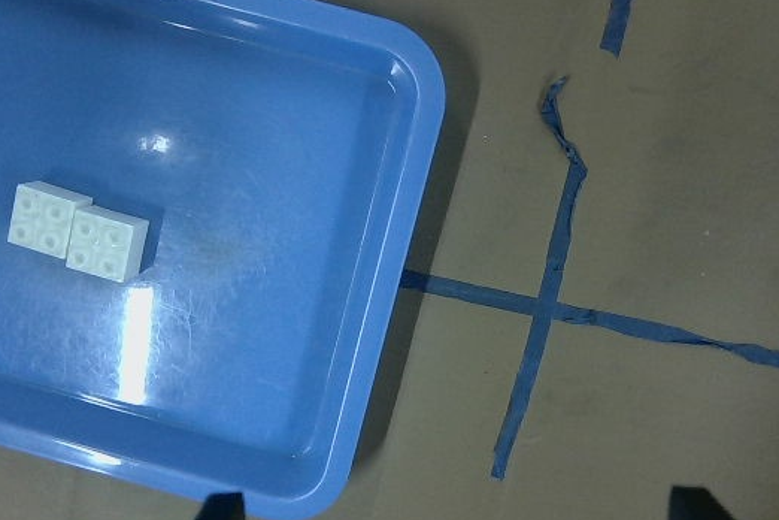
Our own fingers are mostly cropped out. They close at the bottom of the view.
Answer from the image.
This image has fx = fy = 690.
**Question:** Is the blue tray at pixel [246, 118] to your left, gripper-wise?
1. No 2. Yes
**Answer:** 2.

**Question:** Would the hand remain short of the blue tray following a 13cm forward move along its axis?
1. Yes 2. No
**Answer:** 1.

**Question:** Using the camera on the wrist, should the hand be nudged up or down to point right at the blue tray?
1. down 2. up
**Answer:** 2.

